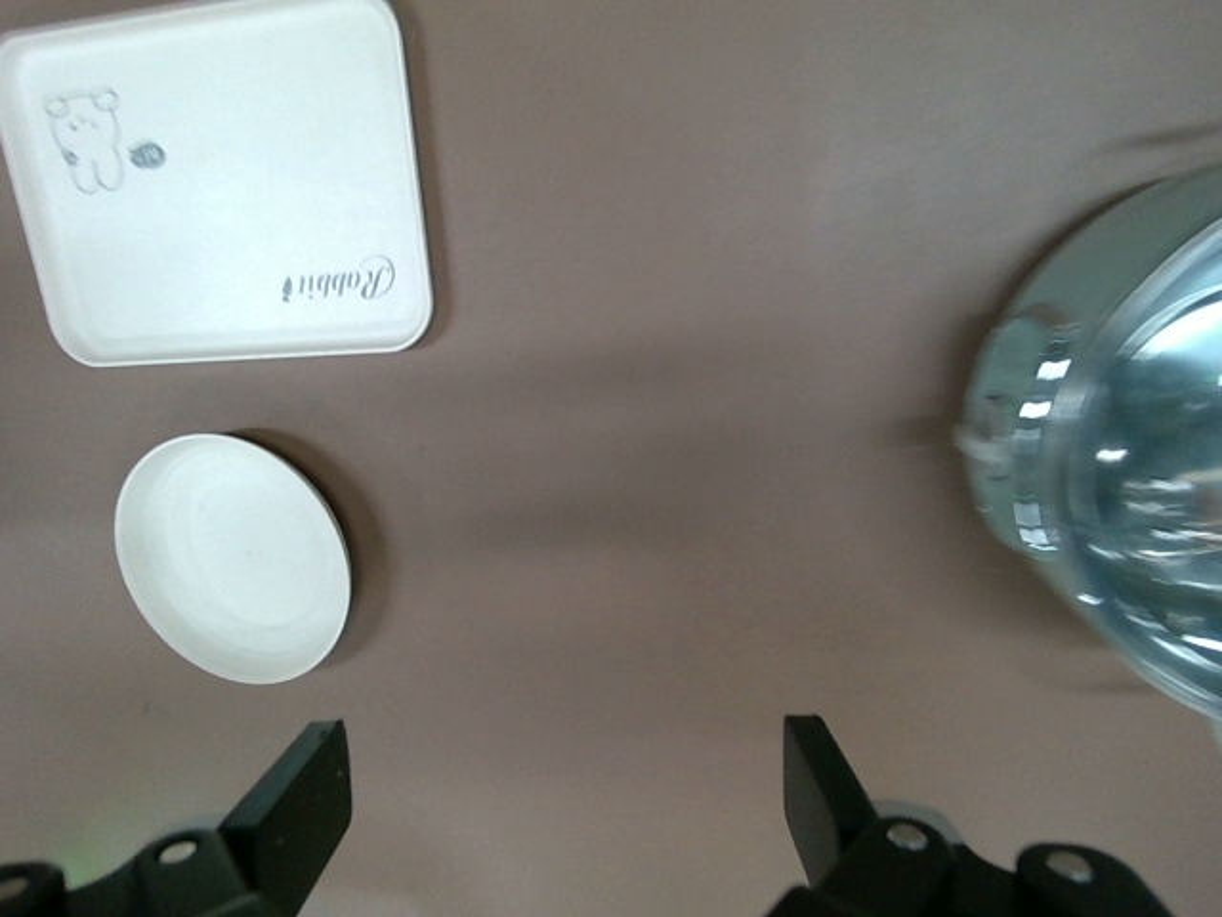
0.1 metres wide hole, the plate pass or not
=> Nope.
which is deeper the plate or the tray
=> The plate.
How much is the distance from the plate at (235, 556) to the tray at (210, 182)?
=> 0.277 metres.
